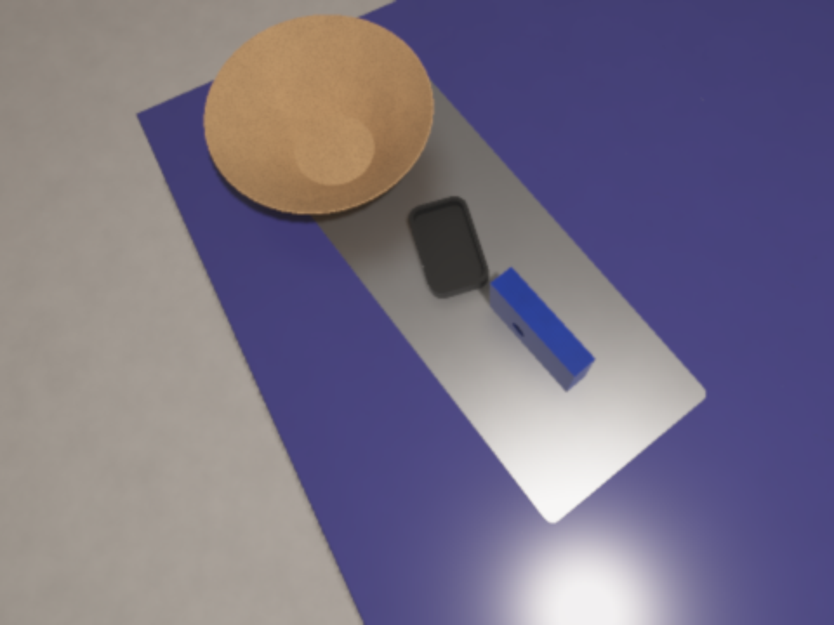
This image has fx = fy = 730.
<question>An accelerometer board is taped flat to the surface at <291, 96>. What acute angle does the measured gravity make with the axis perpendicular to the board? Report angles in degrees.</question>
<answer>48</answer>
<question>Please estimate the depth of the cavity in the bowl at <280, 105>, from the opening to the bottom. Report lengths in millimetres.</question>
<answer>79</answer>
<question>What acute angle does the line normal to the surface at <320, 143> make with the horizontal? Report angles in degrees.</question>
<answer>90</answer>
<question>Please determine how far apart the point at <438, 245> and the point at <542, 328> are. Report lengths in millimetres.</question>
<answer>167</answer>
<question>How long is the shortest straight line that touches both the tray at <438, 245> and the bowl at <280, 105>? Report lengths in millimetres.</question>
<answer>46</answer>
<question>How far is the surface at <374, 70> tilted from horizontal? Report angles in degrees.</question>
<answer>48</answer>
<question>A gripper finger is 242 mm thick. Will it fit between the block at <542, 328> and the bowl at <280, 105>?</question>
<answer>No.</answer>
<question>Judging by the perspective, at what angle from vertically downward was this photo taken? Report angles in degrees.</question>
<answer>18</answer>
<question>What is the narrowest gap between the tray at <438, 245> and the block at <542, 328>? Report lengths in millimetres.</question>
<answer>21</answer>
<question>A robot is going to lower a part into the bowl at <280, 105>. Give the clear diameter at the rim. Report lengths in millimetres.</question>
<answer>230</answer>
